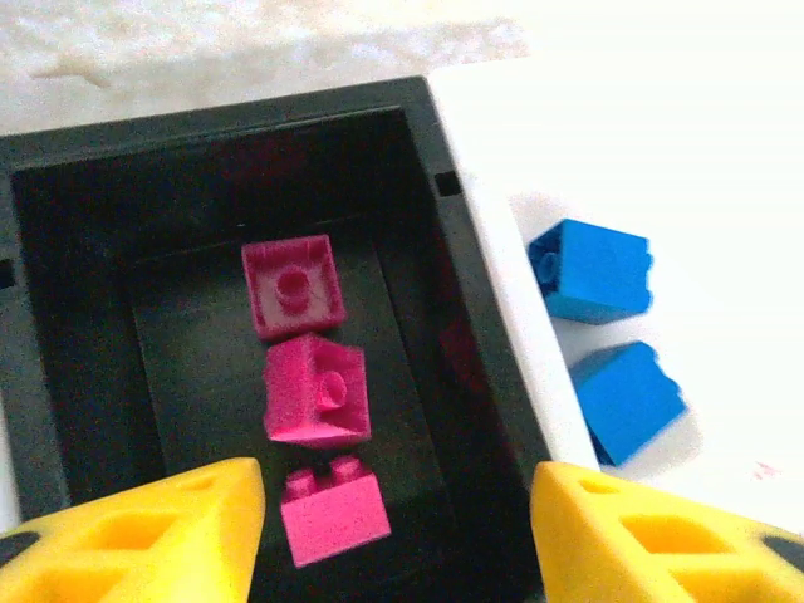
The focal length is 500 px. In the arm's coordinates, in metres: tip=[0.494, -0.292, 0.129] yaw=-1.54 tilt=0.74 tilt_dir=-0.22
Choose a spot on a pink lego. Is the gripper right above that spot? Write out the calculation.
Pink lego: pixel (333, 515)
Where the gripper would land: (347, 464)
Error right in the picture ≈ -0.004 m
Error up in the picture ≈ -0.015 m
Picture right, in the arm's axes = (cos(yaw), sin(yaw)) = (cos(-1.54), sin(-1.54)) = (0.031, -1.000)
Picture up, in the arm's axes = (-sin(yaw), cos(yaw)) = (1.000, 0.031)
Move = error right × picture right + error up × picture up = -0.004 × (0.031, -1.000) + (-0.015) × (1.000, 0.031) = (-0.015, 0.004) m
Goal = tip + move = (0.494, -0.292) + (-0.015, 0.004) = (0.479, -0.288) m
Distance to move = √((-0.015)² + 0.004²) = 0.016 m
Lined up (within 0.02 m)? 0.016 < 0.02, so yes
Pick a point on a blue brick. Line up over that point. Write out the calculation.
Blue brick: pixel (591, 269)
Where the gripper would land: (347, 464)
Error right in the picture ≈ 0.090 m
Error up in the picture ≈ 0.072 m
Picture right, in the arm's axes = (cos(yaw), sin(yaw)) = (cos(-1.54), sin(-1.54)) = (0.031, -1.000)
Picture up, in the arm's axes = (-sin(yaw), cos(yaw)) = (1.000, 0.031)
Move = error right × picture right + error up × picture up = 0.090 × (0.031, -1.000) + 0.072 × (1.000, 0.031) = (0.075, -0.088) m
Goal = tip + move = (0.494, -0.292) + (0.075, -0.088) = (0.569, -0.380) m
Distance to move = √(0.075² + (-0.088)²) = 0.116 m
Lined up to begin with (within 0.02 m)? 0.116 ≥ 0.02, so no
